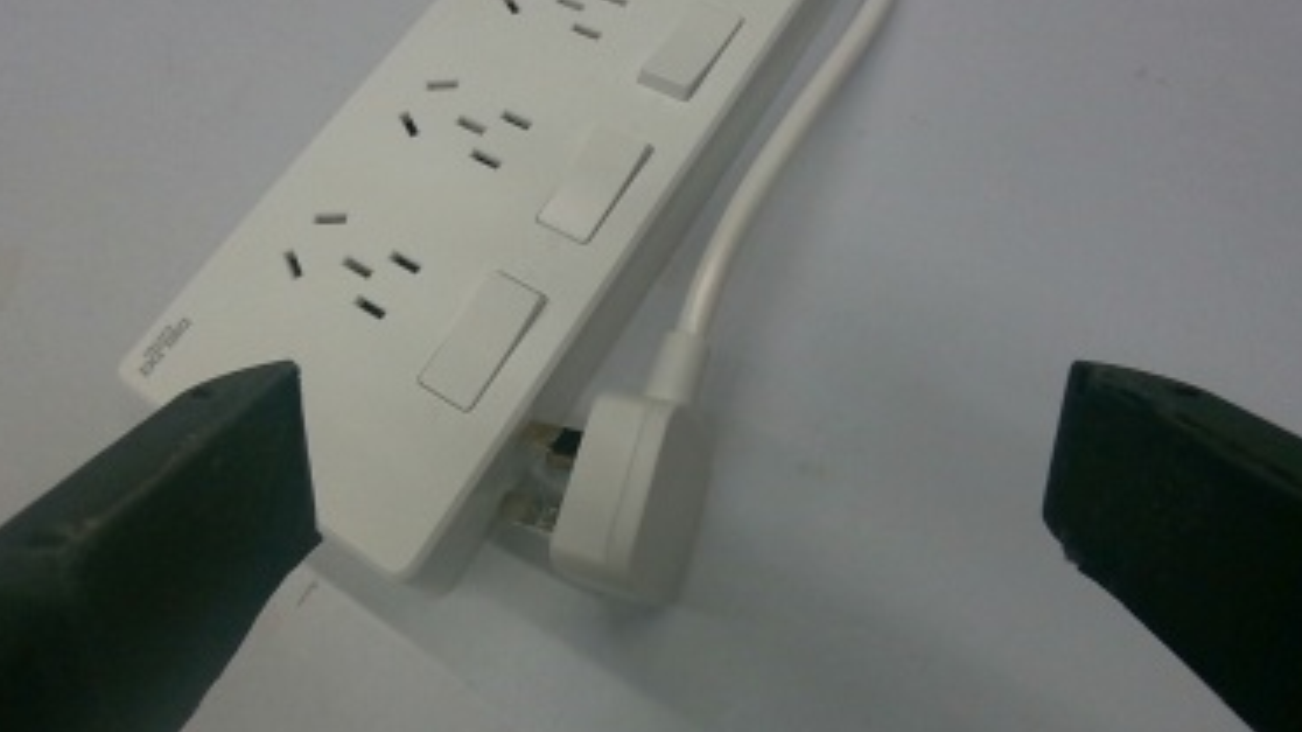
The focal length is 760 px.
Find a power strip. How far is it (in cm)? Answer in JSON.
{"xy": [442, 260], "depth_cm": 16.9}
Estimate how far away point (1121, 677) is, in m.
0.145
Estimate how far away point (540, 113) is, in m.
0.182
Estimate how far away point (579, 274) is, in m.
0.164
